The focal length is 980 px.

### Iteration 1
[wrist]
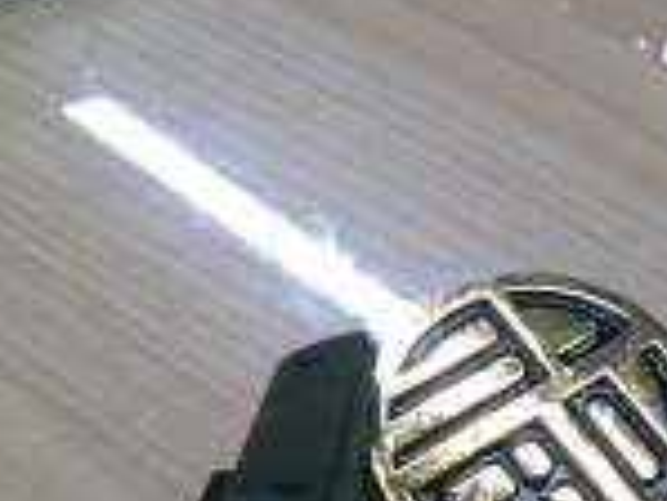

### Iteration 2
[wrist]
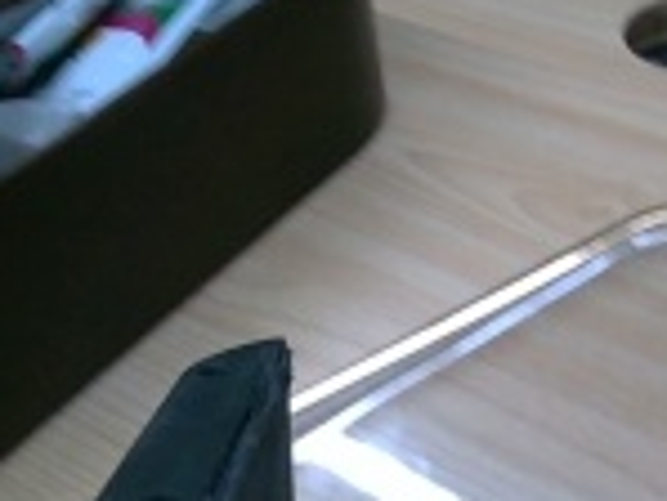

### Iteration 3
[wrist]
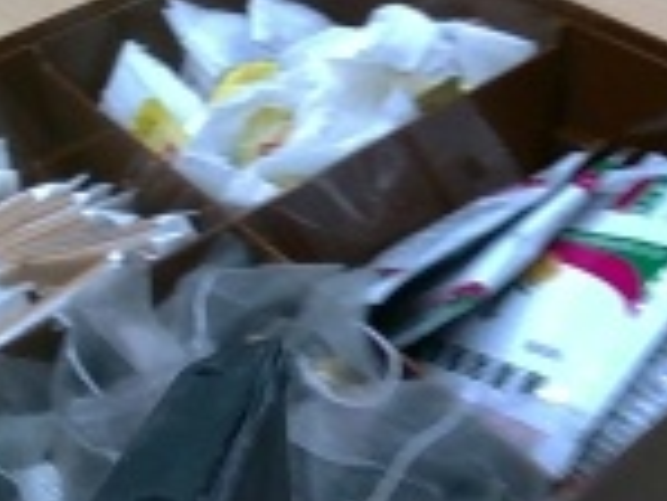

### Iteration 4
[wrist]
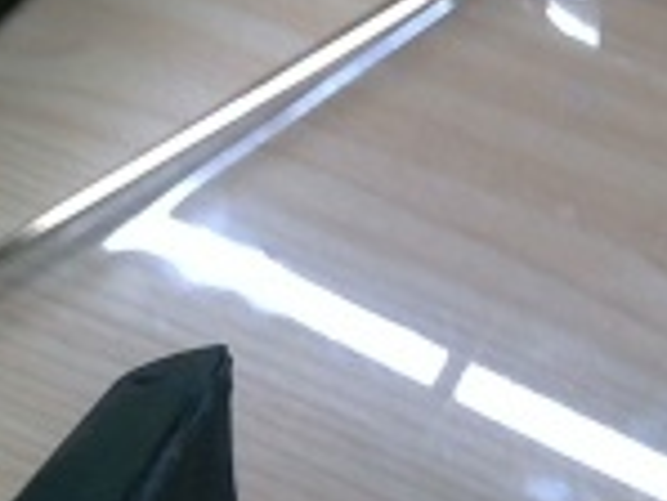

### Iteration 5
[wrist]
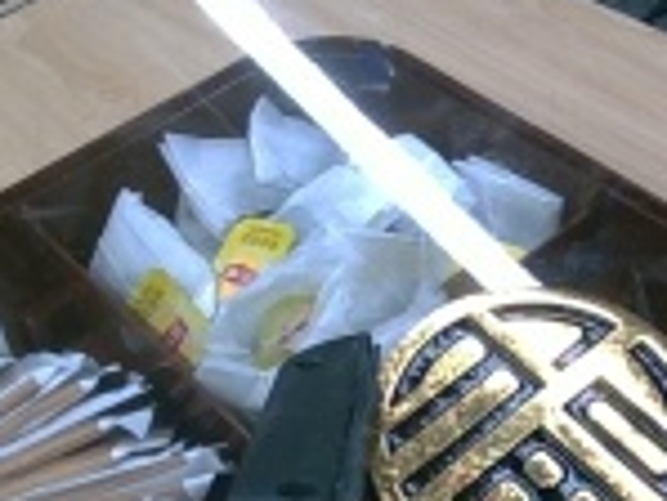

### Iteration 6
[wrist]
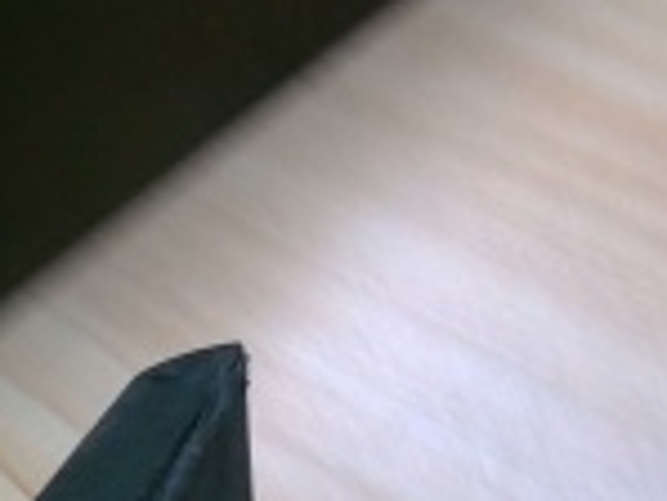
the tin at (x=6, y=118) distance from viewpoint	170 mm
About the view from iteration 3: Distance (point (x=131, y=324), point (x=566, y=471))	106 mm
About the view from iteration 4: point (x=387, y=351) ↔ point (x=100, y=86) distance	90 mm
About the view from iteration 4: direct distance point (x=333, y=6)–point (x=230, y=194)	55 mm
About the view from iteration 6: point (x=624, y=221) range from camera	190 mm
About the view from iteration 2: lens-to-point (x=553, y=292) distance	247 mm
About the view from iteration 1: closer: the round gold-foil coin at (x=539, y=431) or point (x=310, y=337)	the round gold-foil coin at (x=539, y=431)
